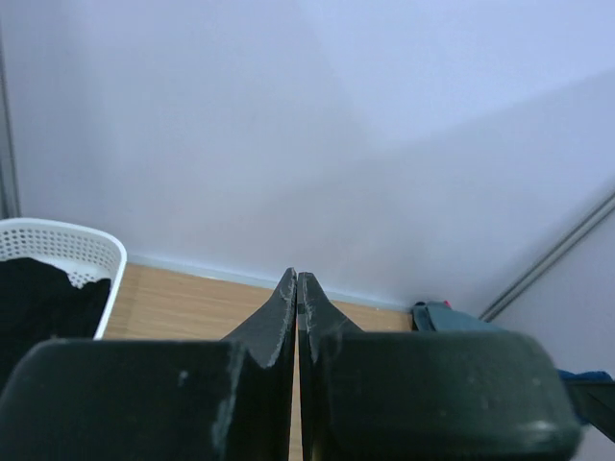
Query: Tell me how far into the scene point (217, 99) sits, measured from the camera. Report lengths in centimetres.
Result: Point (217, 99) appears at a camera distance of 62.1 cm.
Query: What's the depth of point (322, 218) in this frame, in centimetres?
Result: Measured from the camera, point (322, 218) is 80.9 cm away.
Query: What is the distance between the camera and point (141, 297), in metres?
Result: The camera is separated from point (141, 297) by 0.750 m.
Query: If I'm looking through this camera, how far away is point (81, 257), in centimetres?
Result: Point (81, 257) sits 73.2 cm from the camera.
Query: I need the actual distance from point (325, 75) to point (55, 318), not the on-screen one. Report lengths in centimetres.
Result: Going straight from point (325, 75) to point (55, 318) covers 59.5 cm.
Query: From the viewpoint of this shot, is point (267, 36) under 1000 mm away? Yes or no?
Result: yes
